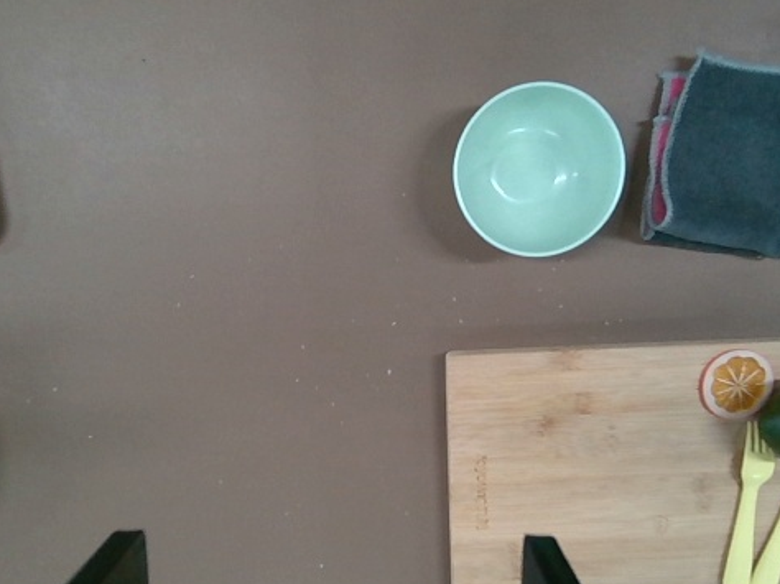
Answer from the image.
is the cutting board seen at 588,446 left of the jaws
no

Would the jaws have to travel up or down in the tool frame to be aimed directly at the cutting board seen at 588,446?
down

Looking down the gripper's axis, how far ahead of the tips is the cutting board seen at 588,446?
13.8 inches

